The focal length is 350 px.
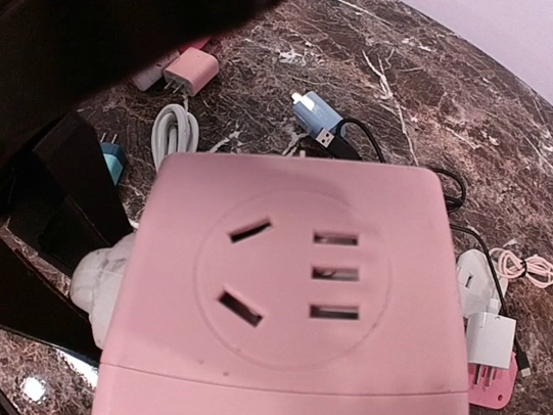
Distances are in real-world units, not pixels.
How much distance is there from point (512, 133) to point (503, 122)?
0.019 m

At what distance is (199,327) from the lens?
4.7 cm

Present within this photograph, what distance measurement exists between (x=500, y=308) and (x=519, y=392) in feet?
0.308

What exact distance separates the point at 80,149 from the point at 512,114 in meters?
0.487

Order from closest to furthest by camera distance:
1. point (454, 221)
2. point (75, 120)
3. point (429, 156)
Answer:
1. point (75, 120)
2. point (454, 221)
3. point (429, 156)

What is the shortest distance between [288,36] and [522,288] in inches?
15.42

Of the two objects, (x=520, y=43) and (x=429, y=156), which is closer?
(x=429, y=156)

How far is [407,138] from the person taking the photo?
1.141ft

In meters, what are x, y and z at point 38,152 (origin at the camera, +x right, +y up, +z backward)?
(-0.057, 0.014, -0.070)

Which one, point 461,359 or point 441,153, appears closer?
point 461,359

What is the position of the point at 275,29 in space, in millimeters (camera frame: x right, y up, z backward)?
(-2, 225, -403)

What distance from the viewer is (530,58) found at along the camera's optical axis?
409 millimetres

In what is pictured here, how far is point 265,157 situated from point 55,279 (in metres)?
0.285

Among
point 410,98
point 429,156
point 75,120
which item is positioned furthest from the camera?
point 410,98

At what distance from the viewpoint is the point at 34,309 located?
6.6cm

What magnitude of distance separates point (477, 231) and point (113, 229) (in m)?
0.331

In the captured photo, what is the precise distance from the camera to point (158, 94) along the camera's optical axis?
1.145 ft

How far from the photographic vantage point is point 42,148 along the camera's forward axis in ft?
0.235

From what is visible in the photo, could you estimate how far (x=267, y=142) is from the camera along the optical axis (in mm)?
332

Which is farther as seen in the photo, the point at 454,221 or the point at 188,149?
the point at 454,221

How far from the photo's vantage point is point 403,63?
39.7cm

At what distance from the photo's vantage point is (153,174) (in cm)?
31.1

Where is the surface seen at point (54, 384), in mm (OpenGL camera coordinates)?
(-186, -146, -226)
